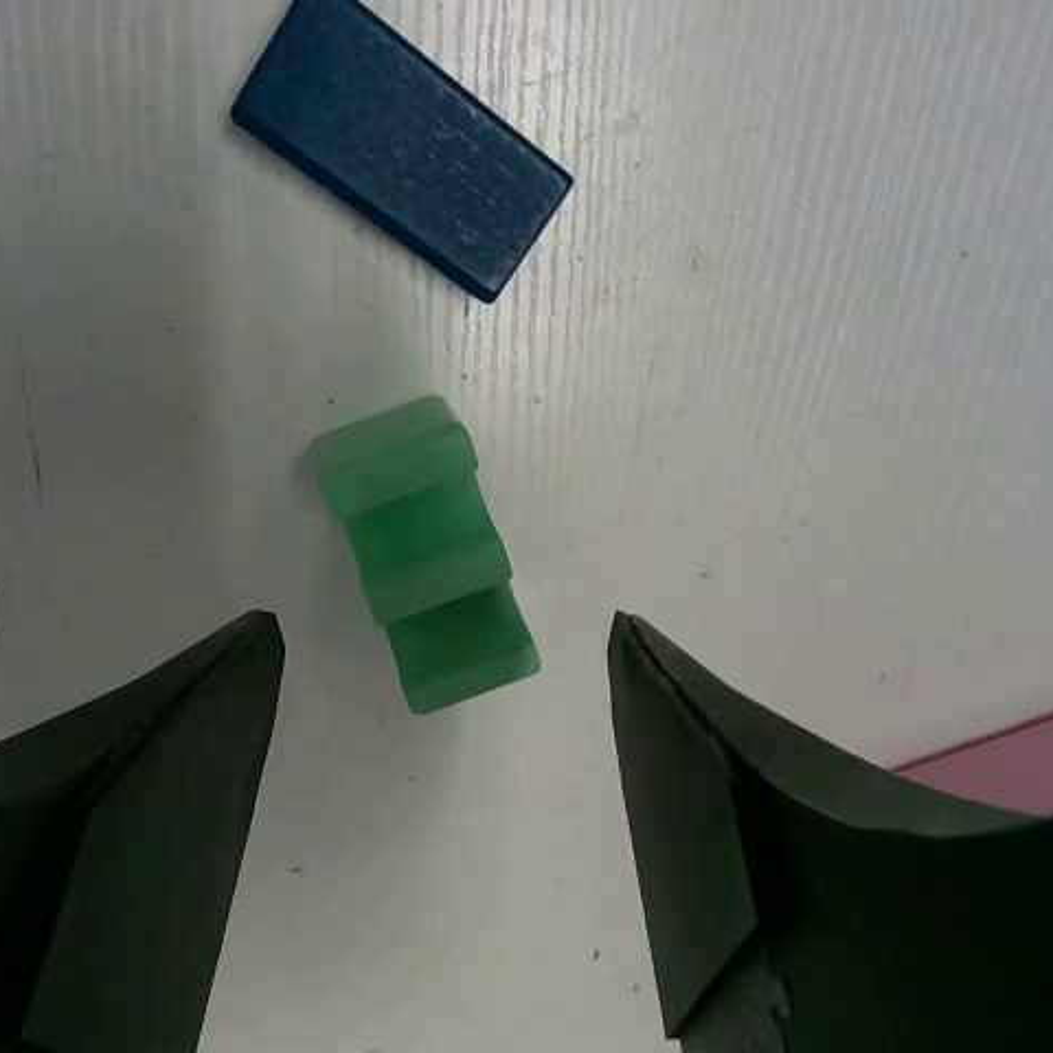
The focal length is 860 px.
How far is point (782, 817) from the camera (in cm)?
6.9
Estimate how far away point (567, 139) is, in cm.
17.7
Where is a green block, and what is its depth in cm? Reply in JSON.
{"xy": [398, 472], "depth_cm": 16.6}
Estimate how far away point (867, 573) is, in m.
0.230
